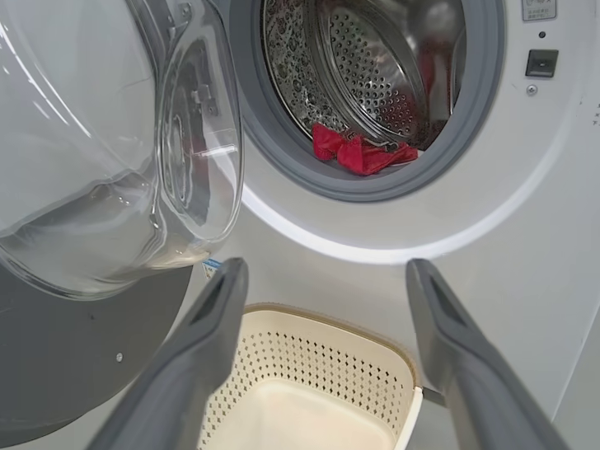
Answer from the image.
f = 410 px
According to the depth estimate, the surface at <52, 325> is 0.236 m from the camera.
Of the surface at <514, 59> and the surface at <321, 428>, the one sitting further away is the surface at <321, 428>.
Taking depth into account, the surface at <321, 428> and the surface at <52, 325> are 0.398 m apart.
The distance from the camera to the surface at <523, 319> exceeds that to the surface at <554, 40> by 0.111 m.
